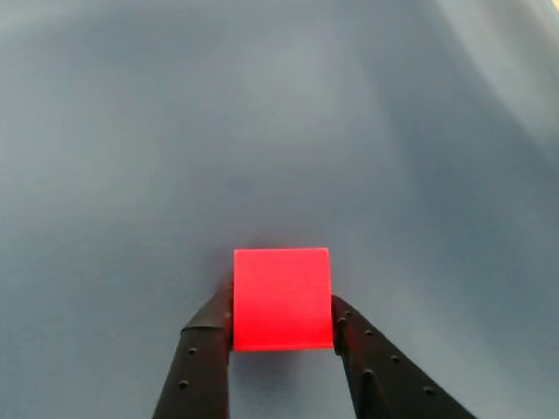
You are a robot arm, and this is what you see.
The spot at pixel (484,285) is at a depth of 16 cm.
distance from the spot at pixel (153,297) to the spot at pixel (363,299) is roughly 10 cm
The spot at pixel (500,320) and the spot at pixel (153,297) differ in depth, and the closer of them is the spot at pixel (153,297).
In the real scene, the spot at pixel (500,320) and the spot at pixel (187,180) are separated by 18 cm, point to point.
Judging by eye, the spot at pixel (220,215) is 15 cm from the camera.
From the viewpoint of this photo, the spot at pixel (363,299) is 15 cm away.
Relative to the camera, the spot at pixel (187,180) sits at a depth of 15 cm.
